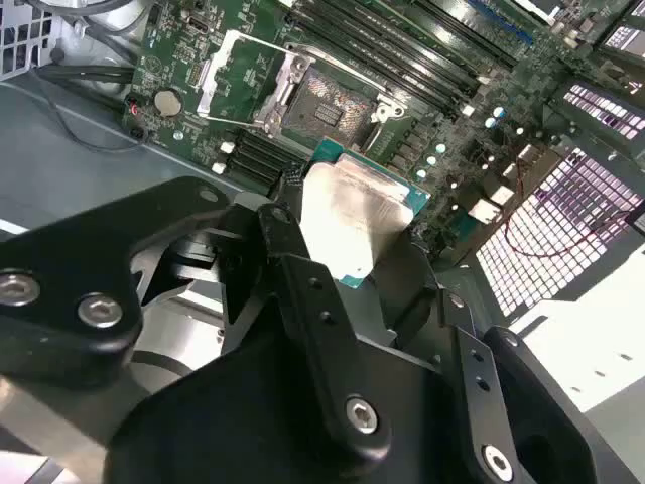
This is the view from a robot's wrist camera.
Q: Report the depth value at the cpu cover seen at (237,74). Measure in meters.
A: Approximately 0.297 m.
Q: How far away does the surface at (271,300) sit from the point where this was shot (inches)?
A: Approximately 3.6 in.
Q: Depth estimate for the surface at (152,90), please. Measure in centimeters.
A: Approximately 30.5 cm.
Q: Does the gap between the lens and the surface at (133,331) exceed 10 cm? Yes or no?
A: No.
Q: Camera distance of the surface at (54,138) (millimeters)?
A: Approximately 278 mm.
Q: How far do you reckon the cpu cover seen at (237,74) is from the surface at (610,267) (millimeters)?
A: Approximately 275 mm.
